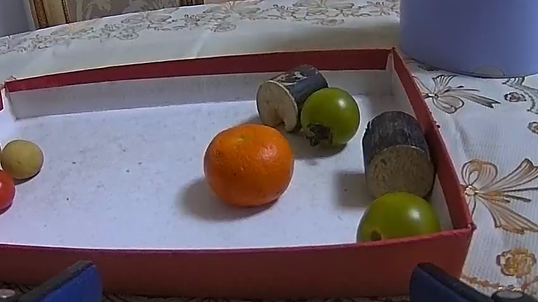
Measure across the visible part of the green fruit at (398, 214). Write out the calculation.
Physical span ≈ 2.8 cm
Opposite edges: (361, 219), (433, 210)
Span in pixels = sqrt((433 - 361)^2 + (219 - 210)^2) = 73 px
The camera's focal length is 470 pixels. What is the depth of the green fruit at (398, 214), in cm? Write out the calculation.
Distance = focal length * physical span / span in pixels = 470 * 2.8 / 73 = 18.0 cm
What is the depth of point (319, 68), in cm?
32.3
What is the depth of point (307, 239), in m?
0.209
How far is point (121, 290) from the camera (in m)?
0.187
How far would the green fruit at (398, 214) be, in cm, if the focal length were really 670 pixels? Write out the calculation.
Distance = focal length * physical span / span in pixels = 670 * 2.8 / 73 = 25.7 cm
